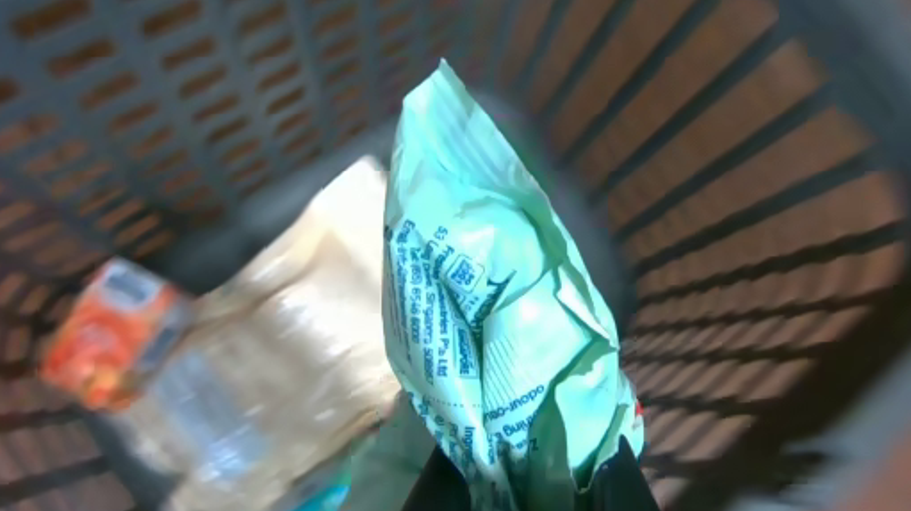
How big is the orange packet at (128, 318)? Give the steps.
Physical size ≈ 7.8 cm
Endpoints: (77, 396), (157, 276)
Size in pixels = √((157 - 77)² + (396 - 276)²) = 144 px
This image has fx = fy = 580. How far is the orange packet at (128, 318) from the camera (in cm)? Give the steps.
Distance = focal length × physical size / size in pixels = 580 × 7.8 / 144 = 31.4 cm
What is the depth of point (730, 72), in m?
0.297
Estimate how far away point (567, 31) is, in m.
0.358
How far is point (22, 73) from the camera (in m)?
0.204
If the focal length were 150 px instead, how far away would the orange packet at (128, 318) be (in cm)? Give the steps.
Distance = focal length × physical size / size in pixels = 150 × 7.8 / 144 = 8.1 cm
